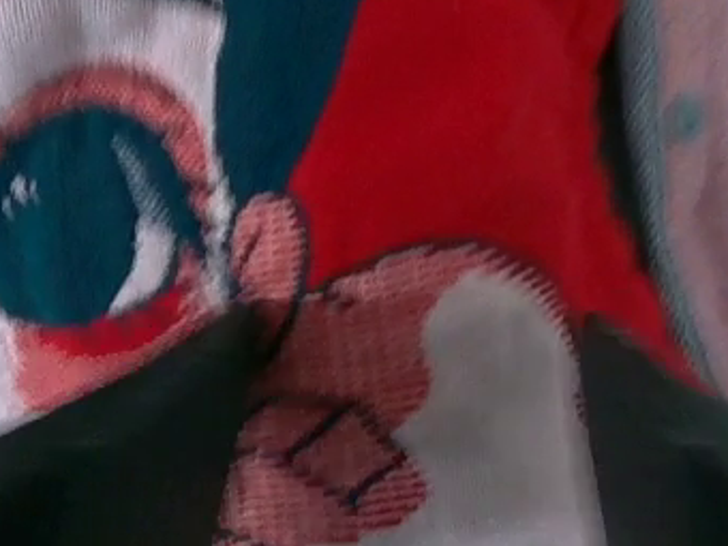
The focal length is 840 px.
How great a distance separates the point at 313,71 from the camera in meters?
0.17

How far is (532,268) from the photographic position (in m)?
0.16

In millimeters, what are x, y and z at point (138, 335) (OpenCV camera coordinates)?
(-47, 13, 180)

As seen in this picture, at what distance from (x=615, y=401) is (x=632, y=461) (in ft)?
0.03

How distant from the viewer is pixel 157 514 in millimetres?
104

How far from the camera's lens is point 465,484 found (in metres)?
0.17

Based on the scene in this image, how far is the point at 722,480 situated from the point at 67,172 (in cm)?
14.5

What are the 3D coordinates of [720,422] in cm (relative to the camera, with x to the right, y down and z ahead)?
(3.9, 1.6, 9.0)

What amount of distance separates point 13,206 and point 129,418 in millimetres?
101

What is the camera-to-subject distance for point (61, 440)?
0.09 metres

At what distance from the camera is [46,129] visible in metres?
0.18

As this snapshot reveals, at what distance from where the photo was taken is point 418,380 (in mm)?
165

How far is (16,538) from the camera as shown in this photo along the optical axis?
2.81 inches

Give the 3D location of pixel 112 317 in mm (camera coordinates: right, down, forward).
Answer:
(-52, 9, 181)

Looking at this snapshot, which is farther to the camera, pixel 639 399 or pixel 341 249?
pixel 341 249

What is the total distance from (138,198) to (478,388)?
0.08 m

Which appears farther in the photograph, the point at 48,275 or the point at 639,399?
the point at 48,275

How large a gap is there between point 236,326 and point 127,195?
5.3 cm

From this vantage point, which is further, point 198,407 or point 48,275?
point 48,275

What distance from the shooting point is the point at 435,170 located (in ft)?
0.53
